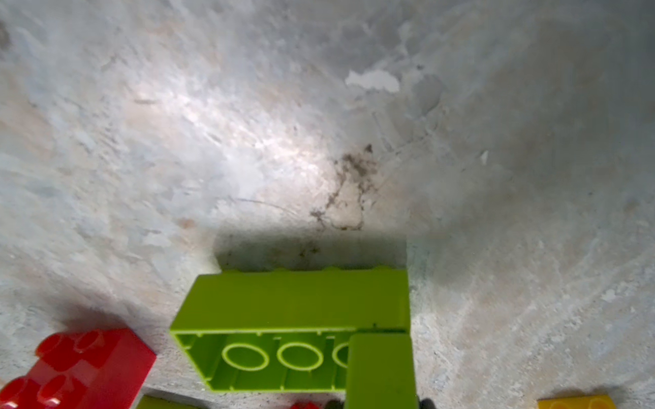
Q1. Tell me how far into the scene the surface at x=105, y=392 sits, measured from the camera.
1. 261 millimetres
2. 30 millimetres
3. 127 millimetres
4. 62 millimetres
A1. 3

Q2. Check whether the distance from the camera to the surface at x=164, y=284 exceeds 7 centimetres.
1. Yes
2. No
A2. 1

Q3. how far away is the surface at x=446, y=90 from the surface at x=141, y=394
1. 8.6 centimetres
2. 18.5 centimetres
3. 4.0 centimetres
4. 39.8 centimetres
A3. 2

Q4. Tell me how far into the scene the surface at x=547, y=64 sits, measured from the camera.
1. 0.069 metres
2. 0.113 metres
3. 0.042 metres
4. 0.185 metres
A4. 1

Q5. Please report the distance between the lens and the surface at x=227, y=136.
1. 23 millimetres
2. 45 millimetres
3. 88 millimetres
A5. 3

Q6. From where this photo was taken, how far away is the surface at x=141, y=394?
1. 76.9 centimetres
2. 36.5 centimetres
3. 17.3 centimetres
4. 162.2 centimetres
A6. 3

